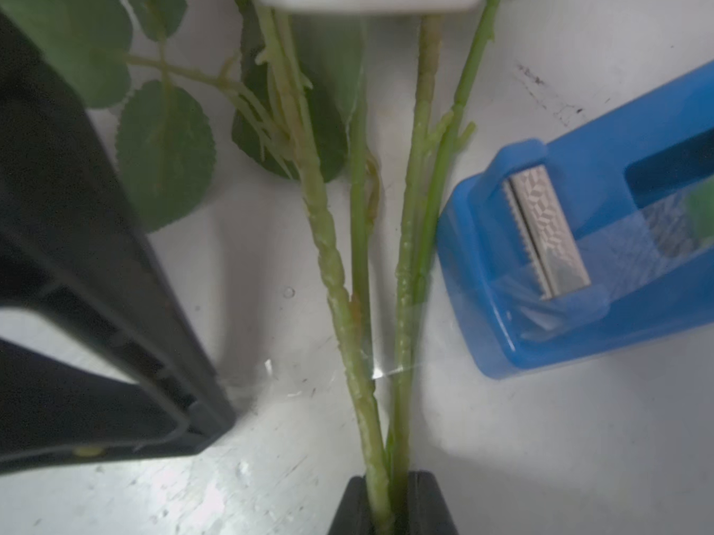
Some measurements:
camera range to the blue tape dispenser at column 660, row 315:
7.6 centimetres.
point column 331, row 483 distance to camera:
9.5 centimetres.
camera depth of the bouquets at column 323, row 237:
10.5 centimetres.
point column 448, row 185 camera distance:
11.7 centimetres.
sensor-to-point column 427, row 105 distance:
12.1 centimetres.
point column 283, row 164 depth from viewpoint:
11.4 centimetres.
